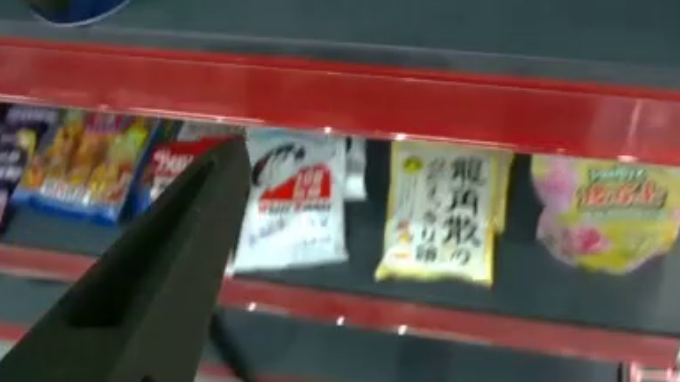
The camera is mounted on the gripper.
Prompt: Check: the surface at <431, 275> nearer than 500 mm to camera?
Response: No

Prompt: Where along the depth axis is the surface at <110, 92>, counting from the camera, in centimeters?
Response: 34.2

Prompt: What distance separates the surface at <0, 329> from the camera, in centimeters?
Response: 127.5

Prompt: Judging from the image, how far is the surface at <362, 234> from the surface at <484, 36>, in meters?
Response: 0.450

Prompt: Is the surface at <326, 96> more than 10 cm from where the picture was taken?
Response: Yes

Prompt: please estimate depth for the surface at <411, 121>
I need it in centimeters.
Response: 29.3

